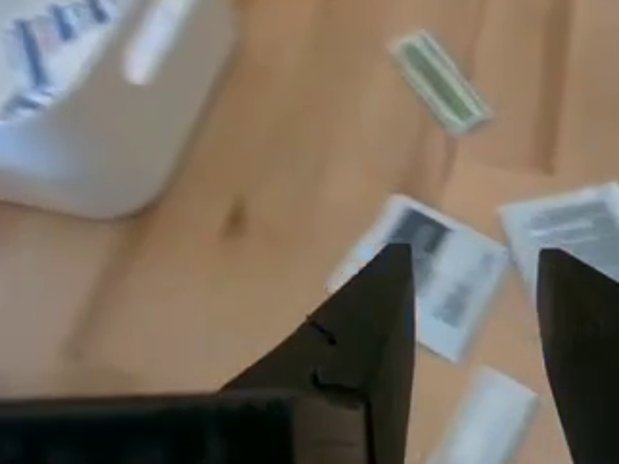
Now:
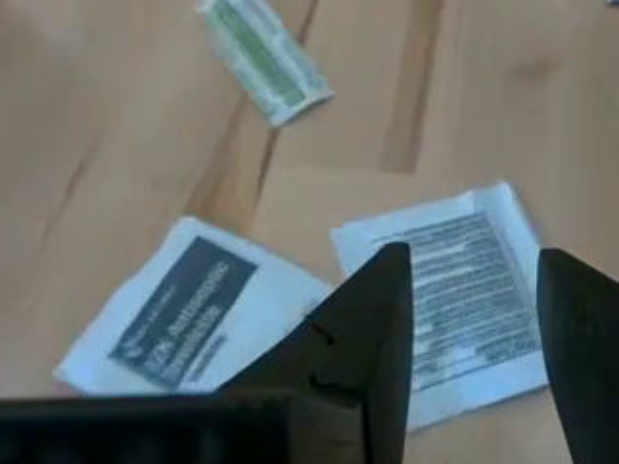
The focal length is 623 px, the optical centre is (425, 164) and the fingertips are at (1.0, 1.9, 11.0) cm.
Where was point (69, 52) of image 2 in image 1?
[303, 79]
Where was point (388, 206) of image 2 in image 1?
[536, 193]
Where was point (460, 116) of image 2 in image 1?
[584, 134]
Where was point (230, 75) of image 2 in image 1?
[419, 99]
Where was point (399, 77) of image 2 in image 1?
[539, 105]
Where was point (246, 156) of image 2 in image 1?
[435, 155]
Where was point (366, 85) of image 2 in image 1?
[516, 110]
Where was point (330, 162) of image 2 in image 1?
[494, 162]
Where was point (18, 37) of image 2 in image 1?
[264, 67]
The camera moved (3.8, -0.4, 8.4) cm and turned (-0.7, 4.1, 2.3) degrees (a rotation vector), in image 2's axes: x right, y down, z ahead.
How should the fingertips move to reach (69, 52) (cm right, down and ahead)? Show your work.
Match in image 1: (303, 79)
Lens distortion: small
Without the rotation = (303, 79) rotated by (0.7, -4.1, -2.3) degrees = (252, 76)
Shift in x = 252 − 69 = 183 px
Pixels from centre = 252 − 425 = -173 px
Depth = (focal length × move right − pixels from centre × move ahead) ÷ shift = (623 × 3.8 − (-173) × 8.4) ÷ 183 = (2367.4 − (-1453.2)) ÷ 183 = 3820.6 ÷ 183 = 20.9 cm
Right of the camera = (x − centre x) × depth ÷ focal length = (69 − 425) × 20.9 ÷ 623 = -11.9 cm
Down from the camera = (y − centre y) × depth ÷ focal length = (52 − 164) × 20.9 ÷ 623 = -3.8 cm
Offset = (right, down, depth) − fingertips = (-11.9, -3.8, 20.9) − (1.0, 1.9, 11.0) = (-12.9, -5.7, 9.9) cm
Between the fingers? no
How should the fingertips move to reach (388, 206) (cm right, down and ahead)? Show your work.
Match in image 1: (536, 193)
Lens distortion: small
Without the rotation = (536, 193) rotated by (0.7, -4.1, -2.3) degrees = (491, 182)
Shift in x = 491 − 388 = 103 px
Pixels from centre = 491 − 425 = 66 px
Depth = (focal length × move right − pixels from centre × move ahead) ÷ shift = (623 × 3.8 − 66 × 8.4) ÷ 103 = (2367.4 − 554.4) ÷ 103 = 1813 ÷ 103 = 17.6 cm
Right of the camera = (x − centre x) × depth ÷ focal length = (388 − 425) × 17.6 ÷ 623 = -1.0 cm
Down from the camera = (y − centre y) × depth ÷ focal length = (206 − 164) × 17.6 ÷ 623 = 1.2 cm
Offset = (right, down, depth) − fingertips = (-1.0, 1.2, 17.6) − (1.0, 1.9, 11.0) = (-2.0, -0.7, 6.6) cm
Between the fingers? no
